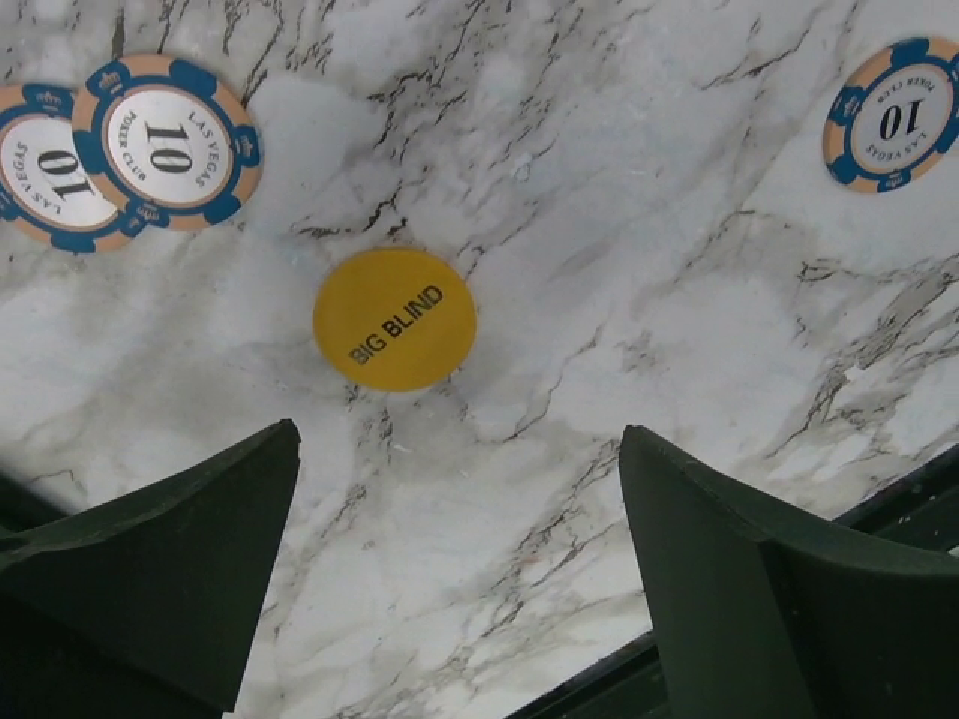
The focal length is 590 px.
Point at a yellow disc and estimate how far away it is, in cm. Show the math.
Position in the image: (394, 313)
Opposite edges: (313, 320), (475, 320)
Size in the image = 475 − 313 = 162 px
Real size ≈ 4.8 cm
Distance from the camera = focal length × real size / size in the image = 590 × 4.8 / 162 = 17.5 cm
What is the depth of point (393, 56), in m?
0.14
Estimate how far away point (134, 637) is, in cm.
8.0
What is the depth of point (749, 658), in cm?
7.8
